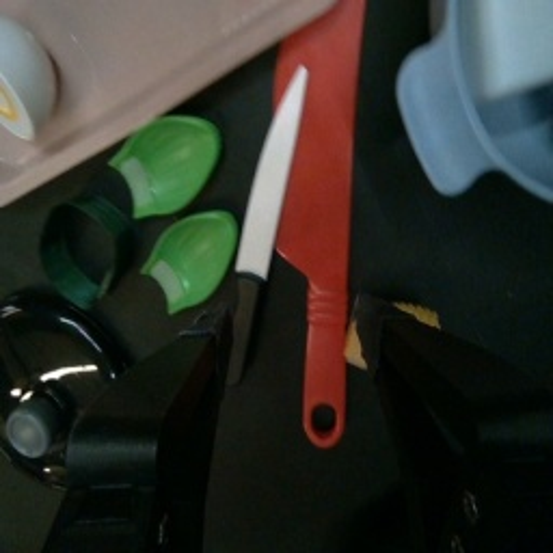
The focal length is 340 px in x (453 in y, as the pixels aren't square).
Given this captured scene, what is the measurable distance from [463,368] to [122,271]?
16.7cm

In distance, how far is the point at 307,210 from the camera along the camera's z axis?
17.1 centimetres

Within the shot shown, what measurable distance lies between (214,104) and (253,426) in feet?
0.46

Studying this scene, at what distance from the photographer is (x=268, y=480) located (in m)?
0.22

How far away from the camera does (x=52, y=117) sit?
0.573ft

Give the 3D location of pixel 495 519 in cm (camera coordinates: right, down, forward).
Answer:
(4.3, 3.6, 6.7)

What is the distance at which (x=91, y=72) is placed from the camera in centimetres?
16.6

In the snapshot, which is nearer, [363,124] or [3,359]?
[363,124]

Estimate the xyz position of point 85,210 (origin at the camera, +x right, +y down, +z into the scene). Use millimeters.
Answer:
(-99, -25, 172)

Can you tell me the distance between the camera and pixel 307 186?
0.17 metres

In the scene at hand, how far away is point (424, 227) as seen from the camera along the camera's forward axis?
16.9 centimetres

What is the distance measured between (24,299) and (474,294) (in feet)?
0.82

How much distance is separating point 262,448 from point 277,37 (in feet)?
0.56

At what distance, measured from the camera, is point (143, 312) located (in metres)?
0.20

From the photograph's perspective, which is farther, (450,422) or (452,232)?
(452,232)

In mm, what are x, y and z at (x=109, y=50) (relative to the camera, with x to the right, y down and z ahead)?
(-82, -82, 163)

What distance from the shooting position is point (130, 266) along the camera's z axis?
0.621 ft

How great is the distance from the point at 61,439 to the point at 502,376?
0.804ft

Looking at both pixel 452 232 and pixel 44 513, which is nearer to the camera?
pixel 452 232

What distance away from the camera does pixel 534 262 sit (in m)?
0.17

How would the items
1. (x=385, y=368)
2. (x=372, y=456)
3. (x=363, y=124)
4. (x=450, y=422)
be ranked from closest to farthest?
(x=450, y=422) → (x=385, y=368) → (x=363, y=124) → (x=372, y=456)

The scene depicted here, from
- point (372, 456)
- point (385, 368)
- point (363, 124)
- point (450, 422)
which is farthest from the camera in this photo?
point (372, 456)

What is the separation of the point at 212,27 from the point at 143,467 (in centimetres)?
14.4
